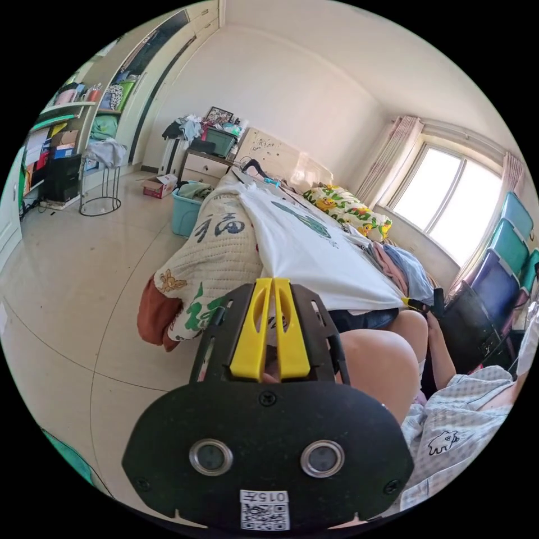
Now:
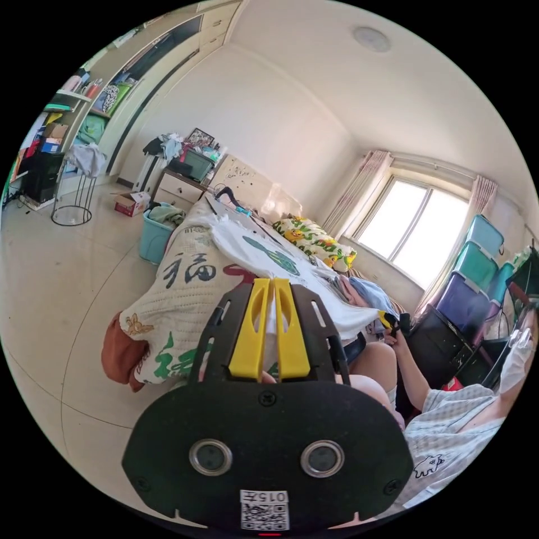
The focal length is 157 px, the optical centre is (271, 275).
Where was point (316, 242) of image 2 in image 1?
[350, 210]
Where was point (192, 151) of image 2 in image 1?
[212, 129]
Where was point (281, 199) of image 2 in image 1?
[310, 168]
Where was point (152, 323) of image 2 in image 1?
[185, 278]
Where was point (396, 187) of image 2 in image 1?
[430, 155]
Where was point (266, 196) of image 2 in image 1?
[294, 166]
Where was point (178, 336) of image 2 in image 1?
[208, 284]
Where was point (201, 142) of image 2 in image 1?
[221, 119]
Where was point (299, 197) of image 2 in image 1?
[329, 166]
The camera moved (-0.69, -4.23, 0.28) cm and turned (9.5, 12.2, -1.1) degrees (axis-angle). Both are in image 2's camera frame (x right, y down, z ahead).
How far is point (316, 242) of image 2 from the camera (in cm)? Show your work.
Match in image 1: (350, 210)
Lens distortion: too large to triangulate
Estimated depth ≈ 199.6 cm
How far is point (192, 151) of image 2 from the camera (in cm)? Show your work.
Match in image 1: (212, 129)
Lens distortion: too large to triangulate
Estimated depth ≈ 156.9 cm
